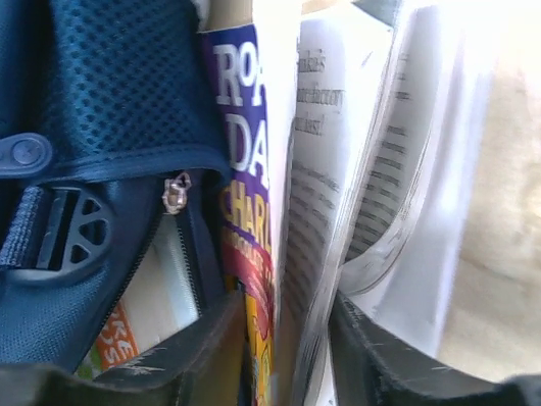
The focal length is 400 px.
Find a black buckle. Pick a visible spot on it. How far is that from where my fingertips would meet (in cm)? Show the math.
Where the fingertips would meet: pixel (284, 299), depth: about 14.9 cm
Black buckle: pixel (77, 239), depth: about 12.0 cm
Ahead = object depth - fingertip depth = 12.0 - 14.9 = -2.9 cm
Right of the fingertips: about -6.2 cm
Down from the fingertips: about -2.2 cm
Straight-line distance = sqrt(ahead^2 + right^2 + down^2) = sqrt((-2.9)^2 + (-6.2)^2 + (-2.2)^2) = 7.2 cm
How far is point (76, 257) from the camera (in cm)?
12.2
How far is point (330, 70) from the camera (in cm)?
12.6
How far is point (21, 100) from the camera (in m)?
0.12
